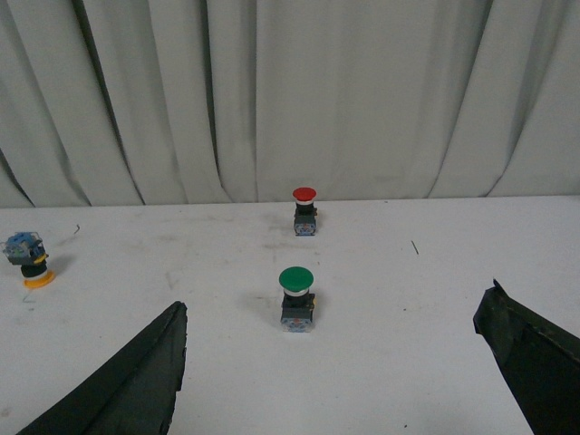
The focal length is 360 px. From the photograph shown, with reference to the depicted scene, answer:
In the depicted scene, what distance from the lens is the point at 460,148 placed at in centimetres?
62.2

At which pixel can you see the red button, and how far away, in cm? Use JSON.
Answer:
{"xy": [306, 210], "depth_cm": 58.1}

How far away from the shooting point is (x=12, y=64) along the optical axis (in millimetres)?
562

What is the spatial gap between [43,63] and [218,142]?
0.29 metres

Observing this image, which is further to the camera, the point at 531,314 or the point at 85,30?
the point at 85,30

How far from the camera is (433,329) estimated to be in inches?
16.64

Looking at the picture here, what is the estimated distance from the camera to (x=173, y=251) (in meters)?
0.58

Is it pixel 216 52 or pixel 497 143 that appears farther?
pixel 497 143

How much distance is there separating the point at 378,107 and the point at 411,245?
22.9cm

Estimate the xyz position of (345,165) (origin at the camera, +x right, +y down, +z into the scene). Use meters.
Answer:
(0.099, -0.102, 0.653)

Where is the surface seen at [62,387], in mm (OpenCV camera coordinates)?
(-240, 174, 375)

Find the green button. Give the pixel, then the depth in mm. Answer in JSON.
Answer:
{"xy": [297, 295], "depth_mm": 389}

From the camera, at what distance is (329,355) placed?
1.299 feet

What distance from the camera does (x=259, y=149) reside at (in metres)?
0.63

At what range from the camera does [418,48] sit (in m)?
0.53

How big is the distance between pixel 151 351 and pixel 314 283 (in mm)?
432

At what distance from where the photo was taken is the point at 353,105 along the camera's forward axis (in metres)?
0.58

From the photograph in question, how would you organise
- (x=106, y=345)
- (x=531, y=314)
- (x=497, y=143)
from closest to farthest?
(x=531, y=314)
(x=106, y=345)
(x=497, y=143)

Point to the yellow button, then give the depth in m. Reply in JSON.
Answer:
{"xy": [28, 260], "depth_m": 0.491}

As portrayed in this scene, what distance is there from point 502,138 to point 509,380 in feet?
2.08
